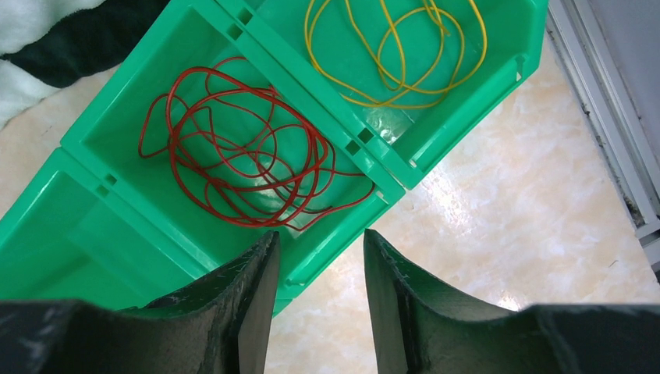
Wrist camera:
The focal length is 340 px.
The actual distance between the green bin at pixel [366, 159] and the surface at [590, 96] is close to 201 millimeters.
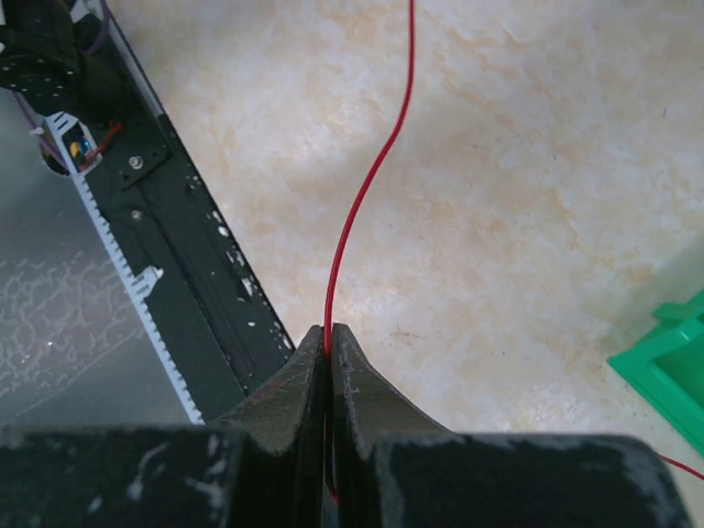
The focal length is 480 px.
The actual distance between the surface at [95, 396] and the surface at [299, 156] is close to 327 millimeters.
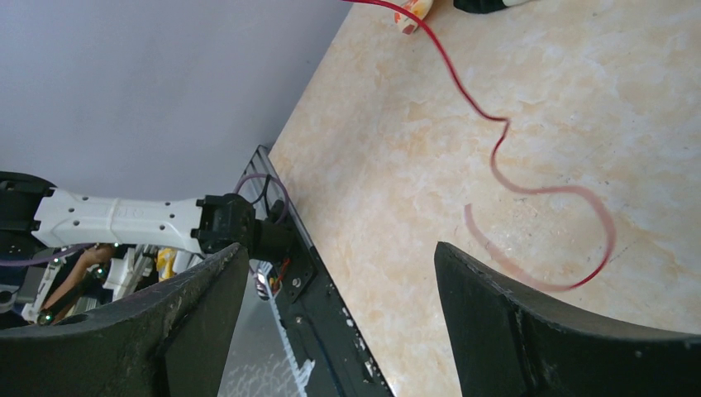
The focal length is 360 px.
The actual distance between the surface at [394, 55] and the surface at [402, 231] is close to 274 millimeters.
